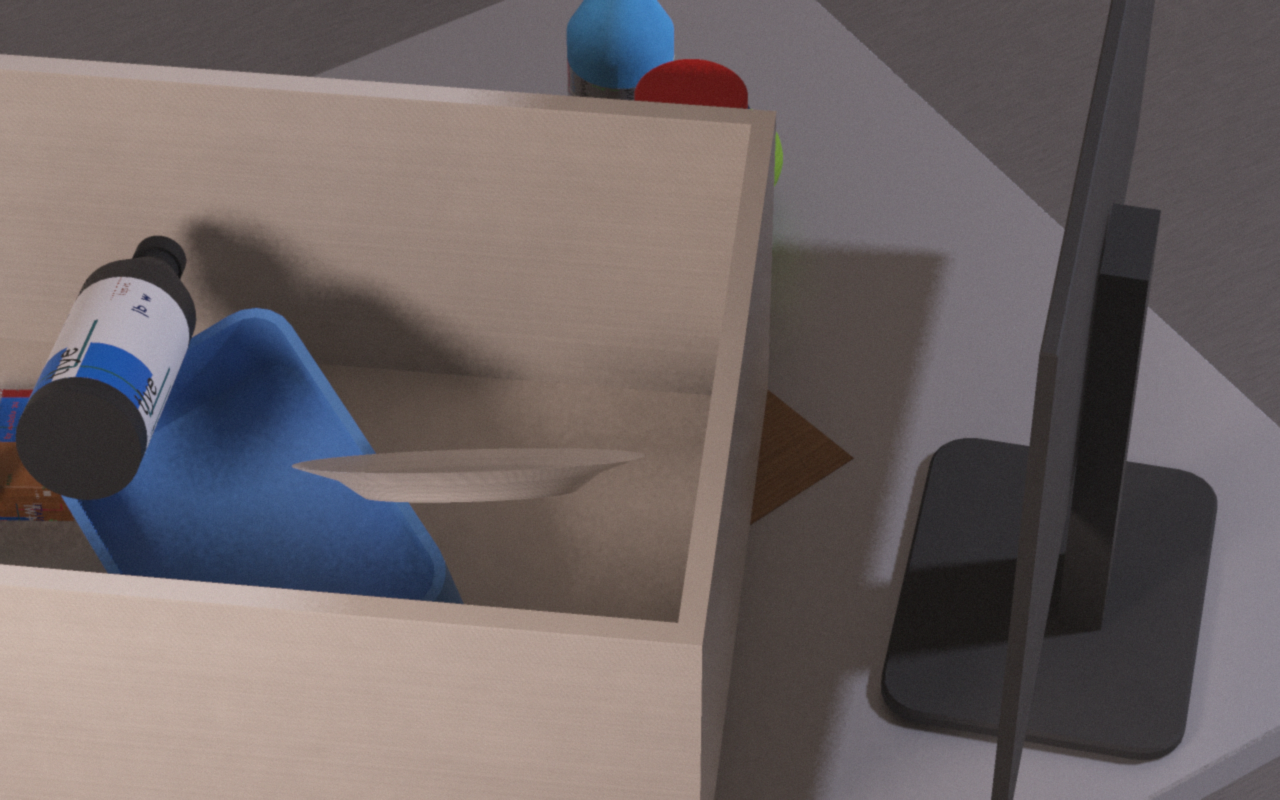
Query: What's the straight distance from the bottle at [109, 374] over to the point at [980, 559]? (in m)
Result: Around 0.52 m.
Query: How much distance lies between the plate at [469, 481] and the point at [114, 470], point to point? (in m)
Result: Around 0.20 m.
Query: What depth does the camera see the plate at [469, 481] at? (in m)
Result: Around 1.76 m.
Query: What's the range from the camera to the bottle at [109, 374]? (in m)
Result: Around 1.82 m.
Query: distance from camera to the monitor at [1102, 576]? (in m)
Result: Around 1.92 m.
